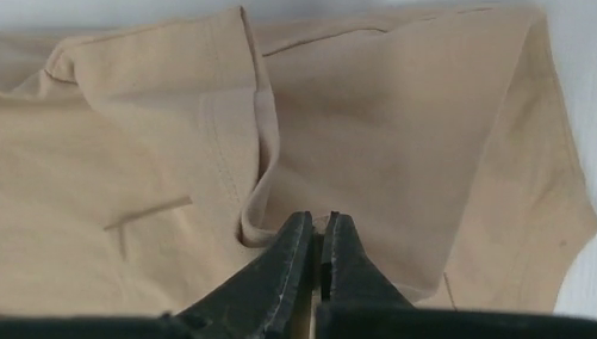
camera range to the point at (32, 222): 324 mm.
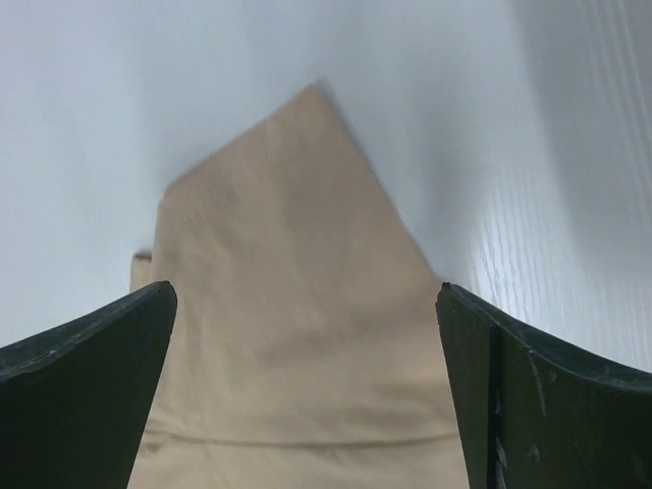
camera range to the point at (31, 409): 77 mm.
